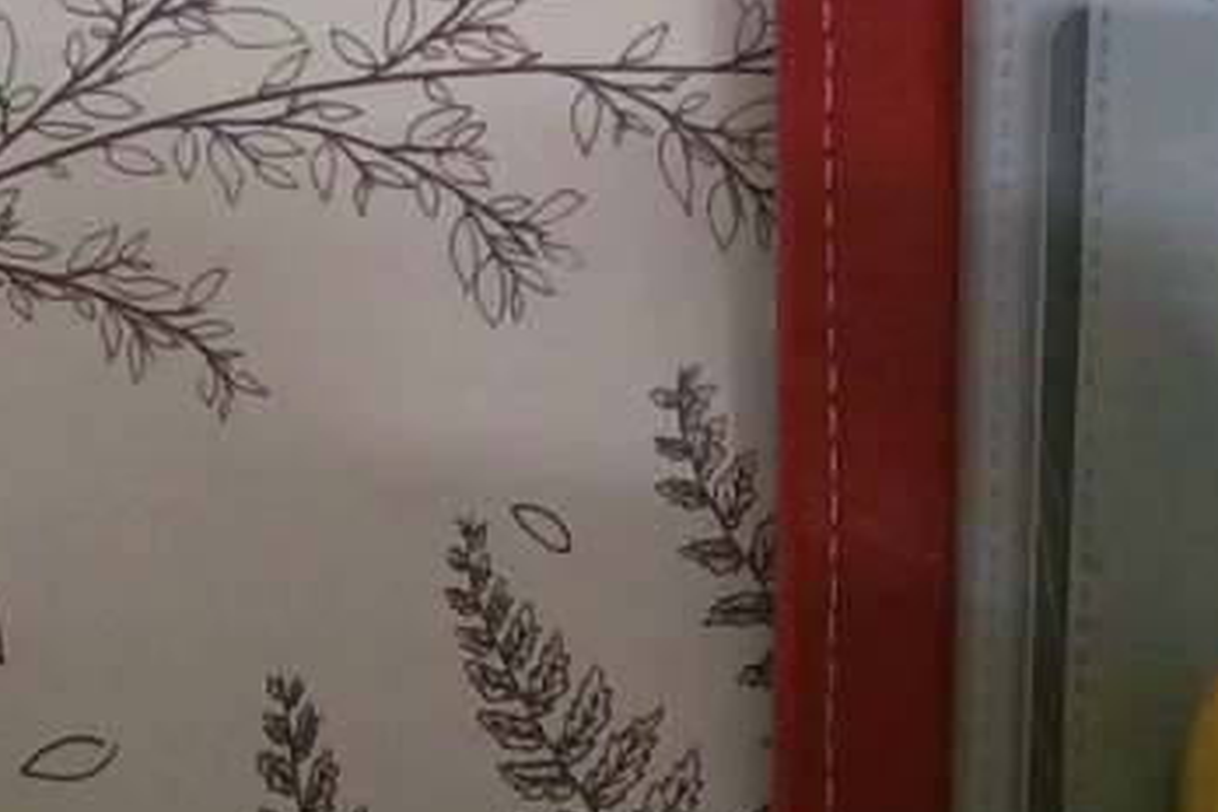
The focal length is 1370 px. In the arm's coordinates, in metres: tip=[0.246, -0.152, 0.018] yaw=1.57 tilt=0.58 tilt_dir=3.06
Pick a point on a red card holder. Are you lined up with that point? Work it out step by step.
Red card holder: at (873, 526)
Going straight down, the gripper lands at: (518, 721)
Error right in the image ≈ 0.025 m
Error up in the image ≈ 0.015 m
Image right, in the arm's axes = (cos(yaw), sin(yaw)) = (cos(1.57), sin(1.57)) = (0.001, 1.000)
Image up, in the arm's axes = (-sin(yaw), cos(yaw)) = (-1.000, 0.001)
Move = error right × image right + error up × image up = 0.025 × (0.001, 1.000) + 0.015 × (-1.000, 0.001) = (-0.015, 0.025) m
New position = tip + move = (0.246, -0.152) + (-0.015, 0.025) = (0.231, -0.127) m
Distance to move = √((-0.015)² + 0.025²) = 0.029 m
Lined up (within 0.02 m)? 0.029 ≥ 0.02, so no
